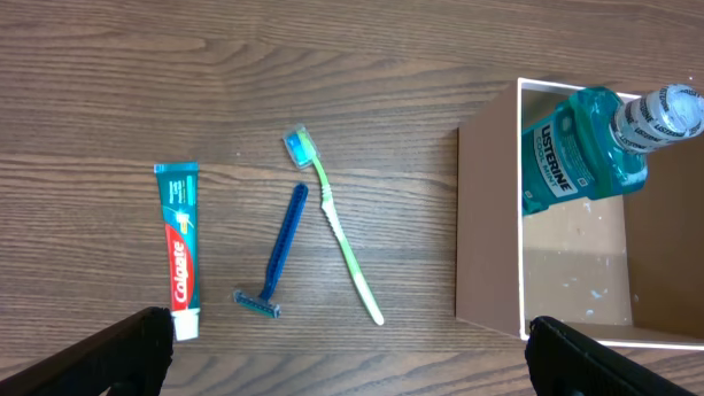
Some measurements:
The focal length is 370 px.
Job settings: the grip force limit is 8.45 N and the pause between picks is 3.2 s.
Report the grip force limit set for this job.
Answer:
The grip force limit is 8.45 N.
Please report the distance between the lens and the container wall seen at (488, 230). I need it in centimetres. Answer in a sentence.
Answer:
The range from the camera to the container wall seen at (488, 230) is 29.5 cm.
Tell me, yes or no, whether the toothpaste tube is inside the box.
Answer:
No, it's outside the box.
Is the camera more than 16 cm away from the bottle seen at (582, 150)?
Answer:
Yes
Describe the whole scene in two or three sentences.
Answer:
Several toiletries are on a brown wood-grain surface: a Colgate toothpaste tube, a blue razor and a green toothbrush with a blue head cover. On the right is an open box with a teal Listerine bottle in it. Two dark gripper fingers show at the bottom edge of the view.
Give the depth of the toothpaste tube seen at (179, 248) relative to the camera. I need it in centimetres. Answer in a sentence.
Answer:
The distance between the lens and the toothpaste tube seen at (179, 248) is 29.4 cm.
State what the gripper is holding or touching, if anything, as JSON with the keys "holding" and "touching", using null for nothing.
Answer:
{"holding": null, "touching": null}
How much distance lies between the green toothbrush seen at (337, 224) and the bottle seen at (582, 150), point to point (centimetres)? Answer in a sentence.
Answer:
distance from the green toothbrush seen at (337, 224) to the bottle seen at (582, 150) is roughly 19.4 cm
